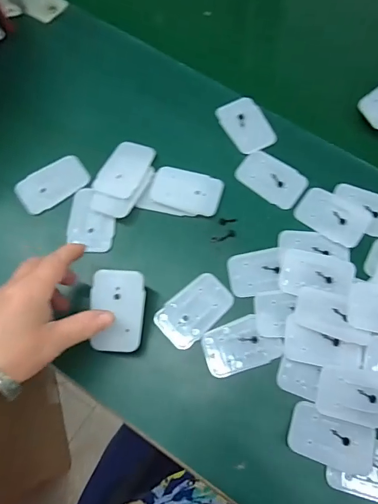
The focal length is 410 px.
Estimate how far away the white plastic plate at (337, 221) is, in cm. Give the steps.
Edges: (301, 199), (365, 233)
Actual size: about 7.4 cm
Size in the image = sqrt((365 - 301)^2 + (233 - 199)^2) = 72 px
Distance from the camera = focal length * actual size / size in the image = 410 * 7.4 / 72 = 42.1 cm
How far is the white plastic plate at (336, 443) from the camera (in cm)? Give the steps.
Edges: (290, 422), (373, 458)
Actual size: about 7.7 cm
Size in the image = sqrt((373 - 290)^2 + (458 - 422)^2) = 90 px
Distance from the camera = focal length * actual size / size in the image = 410 * 7.7 / 90 = 35.1 cm
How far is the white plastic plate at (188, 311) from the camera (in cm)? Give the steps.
Edges: (165, 337), (223, 284)
Actual size: about 7.4 cm
Size in the image = sqrt((223 - 165)^2 + (337 - 284)^2) = 79 px
Distance from the camera = focal length * actual size / size in the image = 410 * 7.4 / 79 = 38.4 cm
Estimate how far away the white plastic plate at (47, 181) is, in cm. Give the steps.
Edges: (21, 204), (82, 164)
Actual size: about 7.7 cm
Size in the image = sqrt((82 - 21)^2 + (204 - 164)^2) = 73 px
Distance from the camera = focal length * actual size / size in the image = 410 * 7.7 / 73 = 43.2 cm
